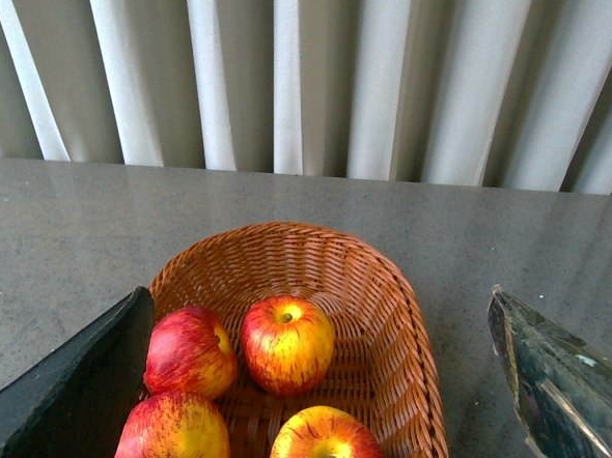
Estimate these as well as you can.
Question: Could you tell me the side and height adjustment to line the gripper up with the wicker basket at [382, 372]? Round it.
Answer: Right: 7 cm and down: 20 cm

Question: Measured only along the gripper's pointing direction, how far away from the fingertips is the wicker basket? Round it.
Answer: ~14 cm

